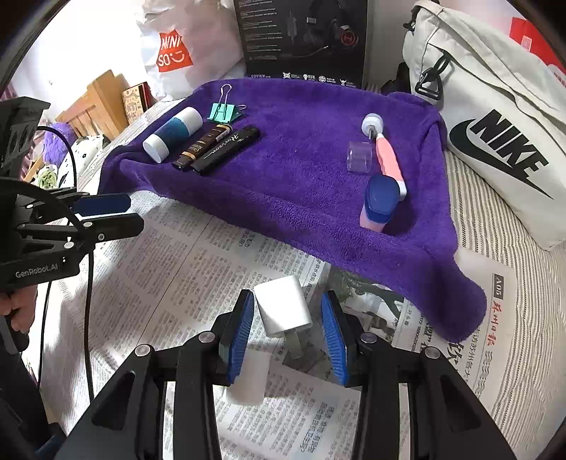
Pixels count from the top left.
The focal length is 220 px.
Query: Compute the depth of the point at (182, 331) in camera coordinates.
[A] 9.0 cm
[B] 4.5 cm
[C] 12.7 cm
[D] 6.4 cm
Result: C
Query: Let me know the depth of the point at (241, 311).
[A] 9.6 cm
[B] 19.2 cm
Result: A
Query: i need the depth for the point at (158, 272)
[A] 10.5 cm
[B] 15.1 cm
Result: B
Query: Is the point at (358, 388) nearer to the point the photo was taken from than the point at (358, 342)?
[A] No
[B] Yes
Result: A
Query: Find the distance between the point at (298, 262) and the camera.
[A] 29.1 cm
[B] 14.8 cm
Result: B
Query: Give the depth of the point at (344, 307) relative to the camera.
[A] 24.9 cm
[B] 13.0 cm
Result: B
